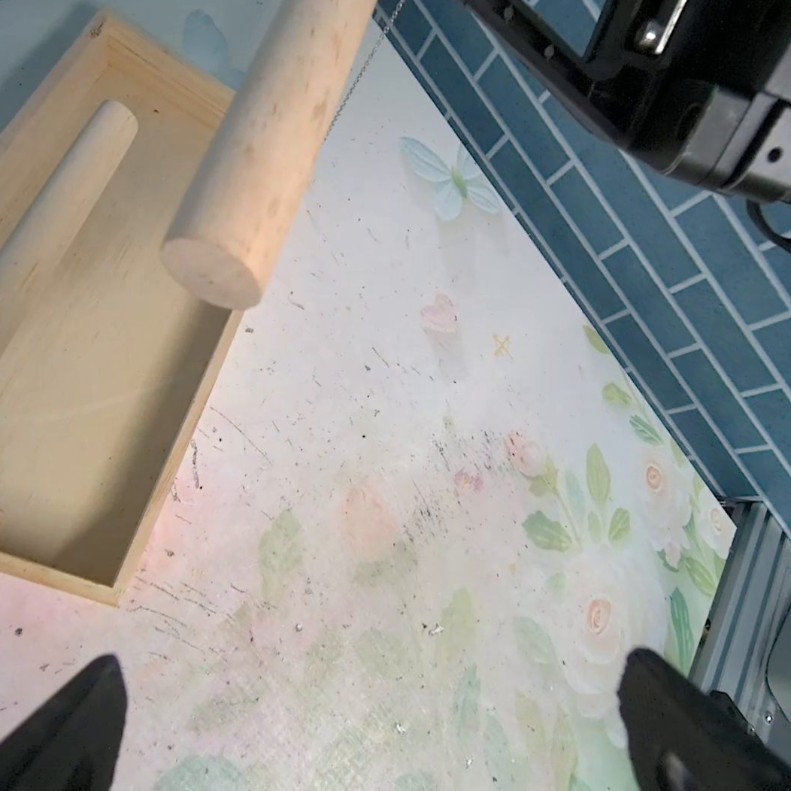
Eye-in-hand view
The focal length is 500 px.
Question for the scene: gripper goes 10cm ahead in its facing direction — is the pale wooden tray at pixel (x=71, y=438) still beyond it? Yes.
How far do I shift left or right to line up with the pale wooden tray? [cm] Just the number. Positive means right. -16.4
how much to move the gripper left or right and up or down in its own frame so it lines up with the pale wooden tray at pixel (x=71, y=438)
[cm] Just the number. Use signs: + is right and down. -16.4, 6.7
